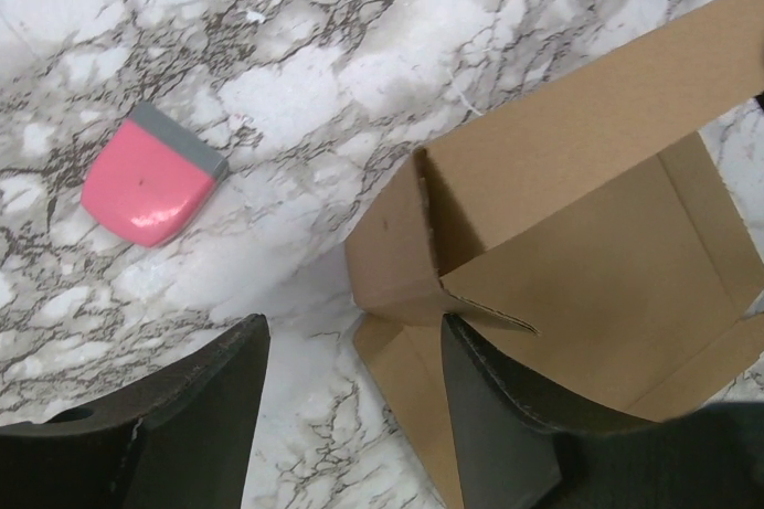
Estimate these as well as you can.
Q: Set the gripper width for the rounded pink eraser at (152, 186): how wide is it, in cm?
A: Approximately 4.3 cm
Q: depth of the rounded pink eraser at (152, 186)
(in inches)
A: Approximately 7.7 in
